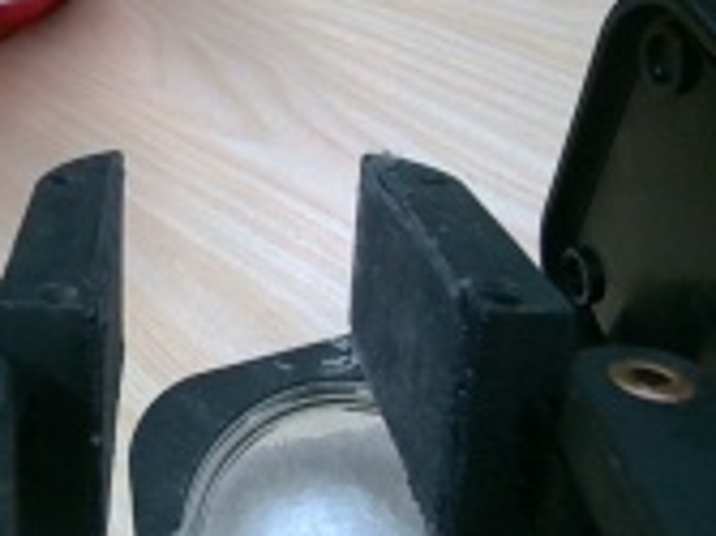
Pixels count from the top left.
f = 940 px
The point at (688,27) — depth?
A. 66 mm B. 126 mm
B

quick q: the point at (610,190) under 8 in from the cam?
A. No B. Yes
B

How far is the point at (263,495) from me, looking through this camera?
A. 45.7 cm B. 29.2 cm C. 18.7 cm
C

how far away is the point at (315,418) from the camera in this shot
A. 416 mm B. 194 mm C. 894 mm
B

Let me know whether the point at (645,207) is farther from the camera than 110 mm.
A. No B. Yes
B

